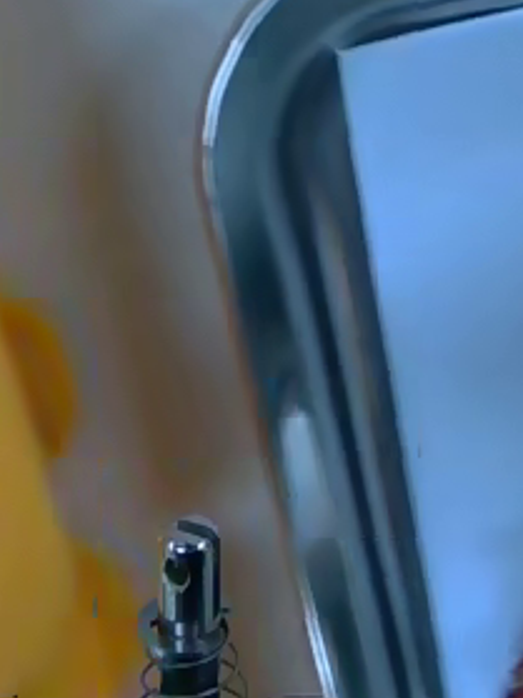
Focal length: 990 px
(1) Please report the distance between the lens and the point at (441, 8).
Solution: 18.1 centimetres
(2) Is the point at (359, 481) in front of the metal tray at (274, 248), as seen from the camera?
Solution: no
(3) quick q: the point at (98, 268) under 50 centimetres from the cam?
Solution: yes
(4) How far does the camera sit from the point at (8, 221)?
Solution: 19.7 centimetres
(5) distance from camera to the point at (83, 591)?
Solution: 15.7 centimetres
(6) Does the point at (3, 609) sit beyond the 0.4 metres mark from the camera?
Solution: no
